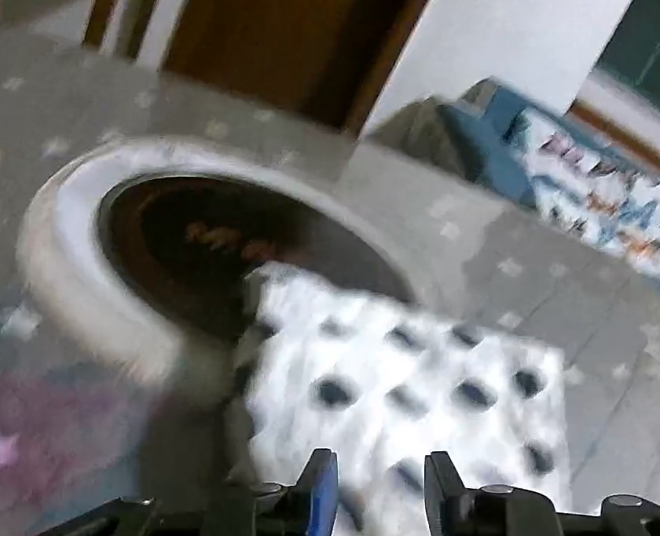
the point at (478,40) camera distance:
2.22 metres
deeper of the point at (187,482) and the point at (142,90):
The point at (142,90)
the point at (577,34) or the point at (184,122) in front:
The point at (184,122)
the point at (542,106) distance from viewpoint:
2.26 metres
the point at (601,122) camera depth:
2.69 metres
